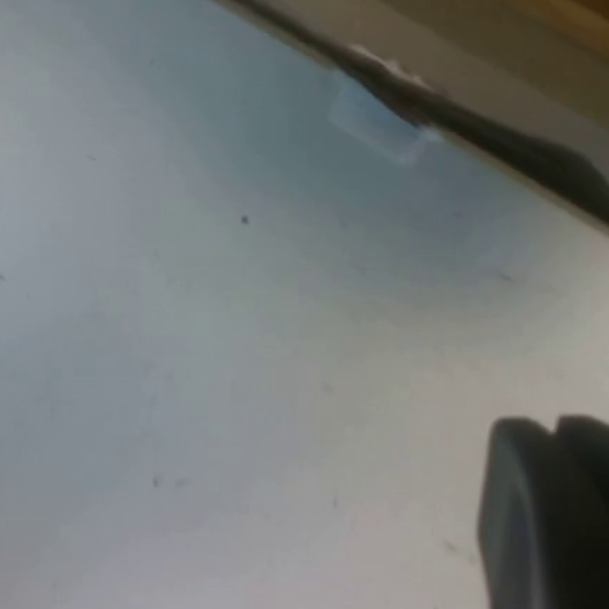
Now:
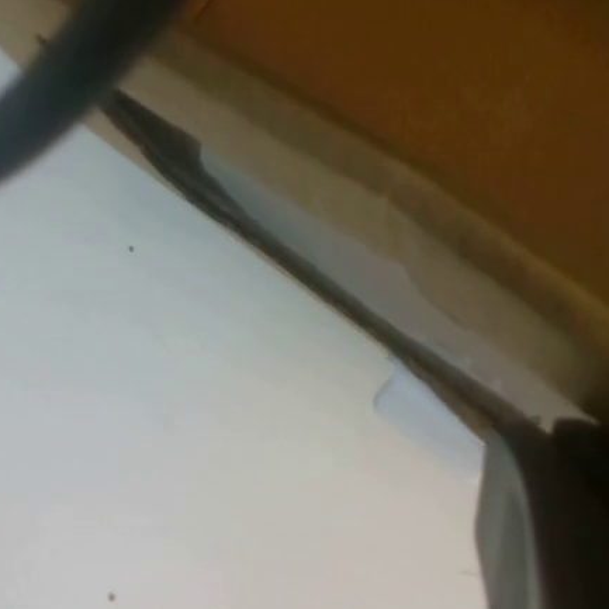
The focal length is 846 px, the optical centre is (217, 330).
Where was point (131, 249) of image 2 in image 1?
out of view
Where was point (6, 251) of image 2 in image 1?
out of view
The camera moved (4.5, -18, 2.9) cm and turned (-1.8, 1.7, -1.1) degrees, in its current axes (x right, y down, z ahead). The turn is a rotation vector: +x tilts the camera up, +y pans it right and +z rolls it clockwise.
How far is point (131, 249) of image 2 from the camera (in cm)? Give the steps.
Same point in image 1: out of view, so can't triangulate
Estimated depth ≈ 42.2 cm
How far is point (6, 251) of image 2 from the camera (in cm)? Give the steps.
Same point in image 1: out of view, so can't triangulate
Estimated depth ≈ 44.0 cm
